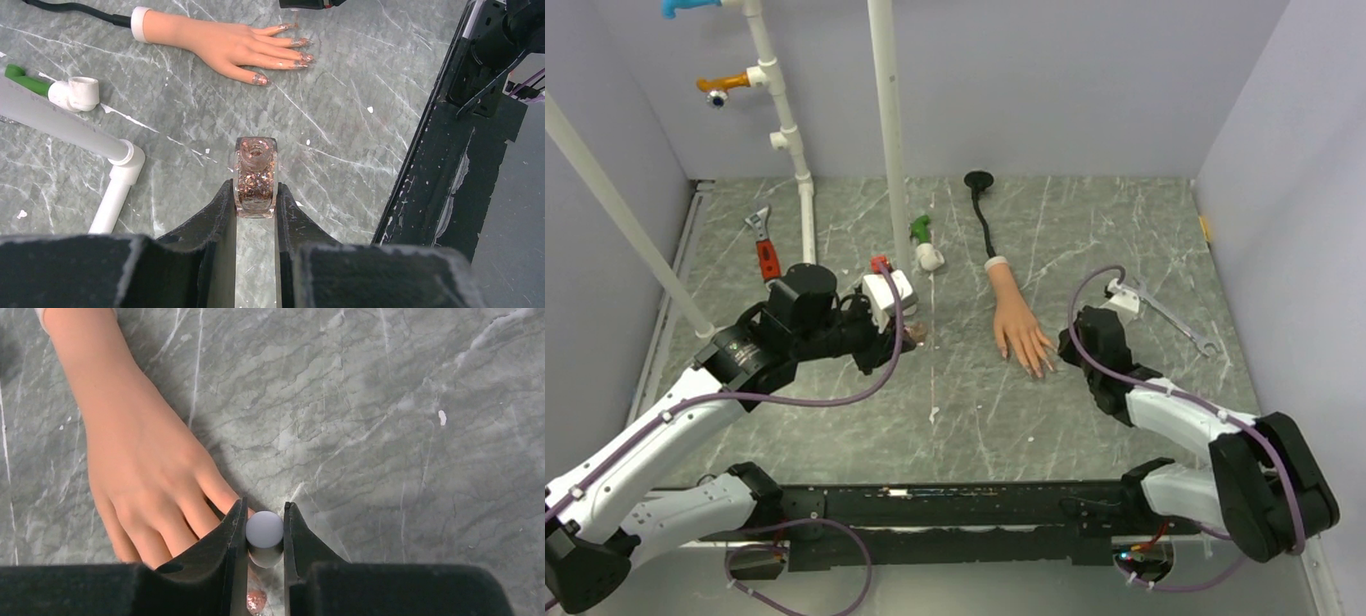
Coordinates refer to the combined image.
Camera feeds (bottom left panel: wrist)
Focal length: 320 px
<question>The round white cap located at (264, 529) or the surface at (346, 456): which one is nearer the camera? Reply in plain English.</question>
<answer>Of the round white cap located at (264, 529) and the surface at (346, 456), the one in front from the camera's view is the round white cap located at (264, 529).</answer>
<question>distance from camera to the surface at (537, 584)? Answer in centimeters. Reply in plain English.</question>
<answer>Along the camera's viewing axis, the surface at (537, 584) is 14.3 cm out.</answer>
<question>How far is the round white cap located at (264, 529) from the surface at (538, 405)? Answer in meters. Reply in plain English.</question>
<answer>The actual distance between the round white cap located at (264, 529) and the surface at (538, 405) is close to 0.146 m.</answer>
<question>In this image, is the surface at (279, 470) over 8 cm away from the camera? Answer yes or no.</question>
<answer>Yes.</answer>
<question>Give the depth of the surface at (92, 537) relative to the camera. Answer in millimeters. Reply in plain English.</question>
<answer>The z-distance from the camera to the surface at (92, 537) is 240 mm.</answer>
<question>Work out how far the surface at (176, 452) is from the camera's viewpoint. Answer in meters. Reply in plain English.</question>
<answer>The estimated depth of the surface at (176, 452) from the camera is 0.189 m.</answer>
